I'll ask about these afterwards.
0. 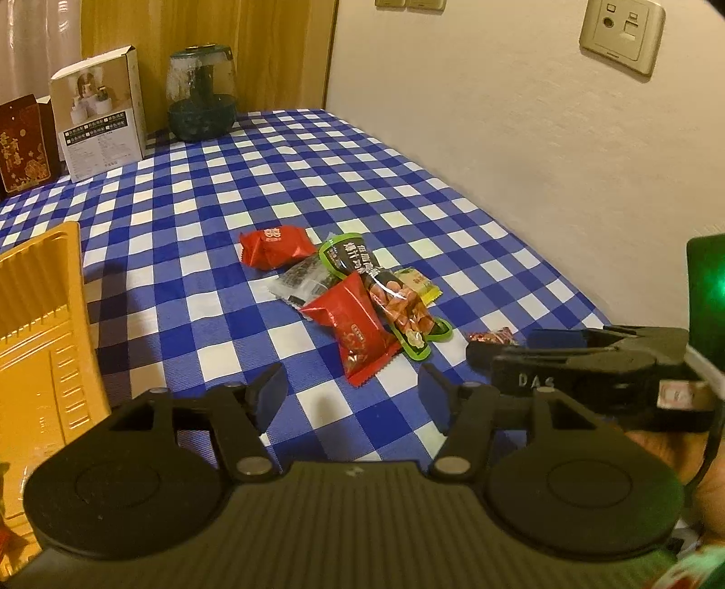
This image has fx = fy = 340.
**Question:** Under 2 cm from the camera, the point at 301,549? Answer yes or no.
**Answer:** No.

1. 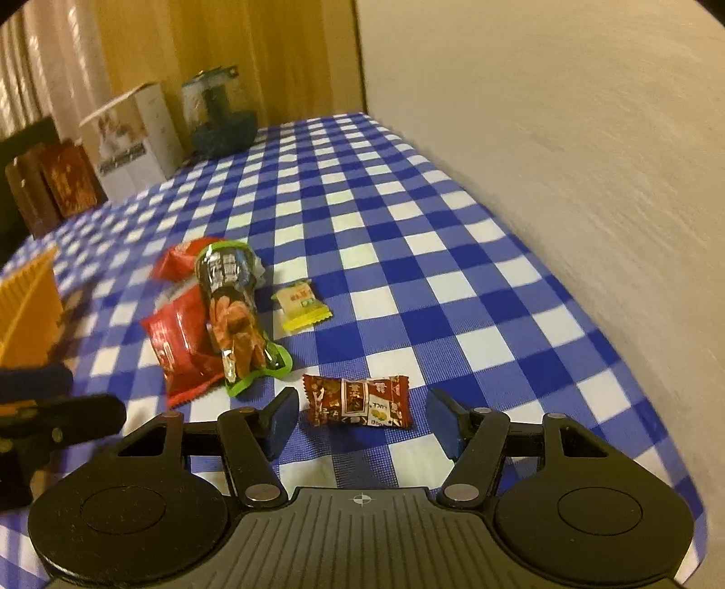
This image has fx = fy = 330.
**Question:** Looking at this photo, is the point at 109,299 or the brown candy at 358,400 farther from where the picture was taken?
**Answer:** The point at 109,299.

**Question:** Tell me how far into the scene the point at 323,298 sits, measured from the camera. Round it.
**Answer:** 24 cm.

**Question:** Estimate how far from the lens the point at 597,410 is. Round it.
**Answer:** 15 cm.

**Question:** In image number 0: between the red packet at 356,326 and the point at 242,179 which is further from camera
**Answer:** The point at 242,179.

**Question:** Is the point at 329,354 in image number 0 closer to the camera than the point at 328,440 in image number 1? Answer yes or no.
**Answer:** No.

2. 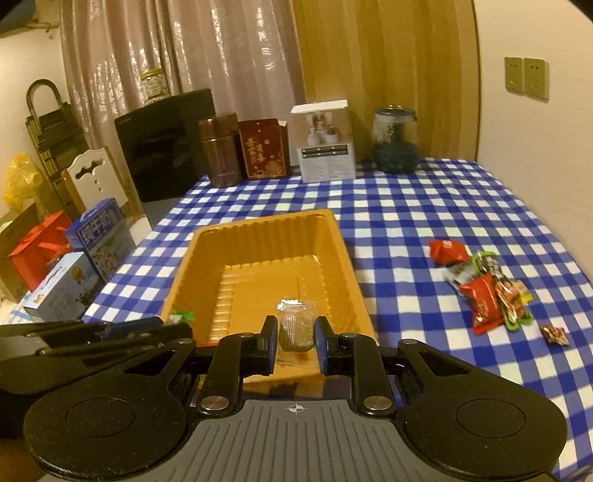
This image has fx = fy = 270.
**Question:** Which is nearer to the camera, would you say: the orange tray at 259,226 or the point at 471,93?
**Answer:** The orange tray at 259,226.

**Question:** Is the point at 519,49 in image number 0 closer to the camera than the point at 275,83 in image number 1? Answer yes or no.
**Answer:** Yes.

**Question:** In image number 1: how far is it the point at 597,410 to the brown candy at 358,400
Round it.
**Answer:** 13 cm.

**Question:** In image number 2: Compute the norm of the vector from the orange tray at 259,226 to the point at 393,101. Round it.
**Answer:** 54 cm.

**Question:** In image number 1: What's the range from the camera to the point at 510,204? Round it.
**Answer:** 26 cm.

